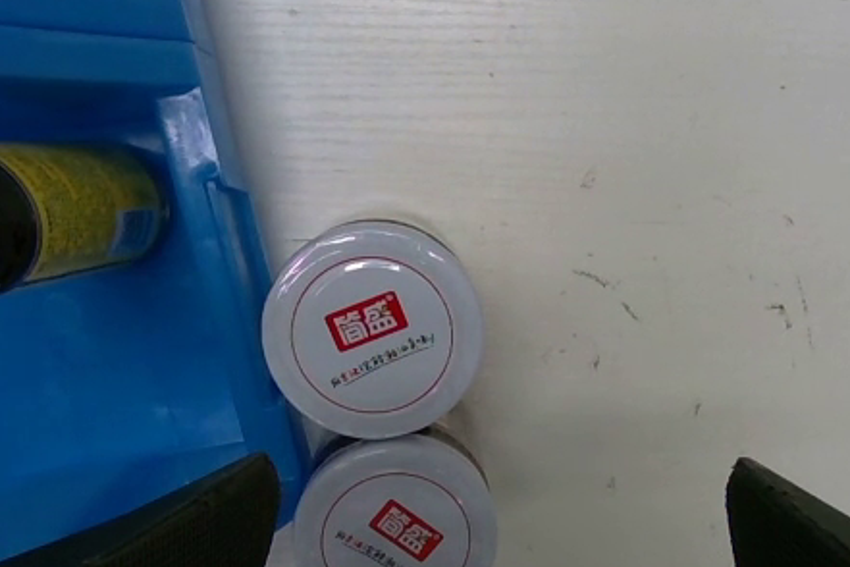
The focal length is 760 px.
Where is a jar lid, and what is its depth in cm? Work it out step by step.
Position in the image: (371, 317)
Opposite edges: (276, 379), (470, 282)
Size in pixels = √((470 − 276)² + (379 − 282)²) = 217 px
Physical size ≈ 6.0 cm
Distance = focal length × physical size ÷ size in pixels = 760 × 6.0 ÷ 217 = 21.0 cm
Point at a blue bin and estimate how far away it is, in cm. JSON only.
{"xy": [76, 398], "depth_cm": 28.9}
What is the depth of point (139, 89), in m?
0.211
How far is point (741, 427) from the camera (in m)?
0.340
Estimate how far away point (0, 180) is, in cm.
17.7
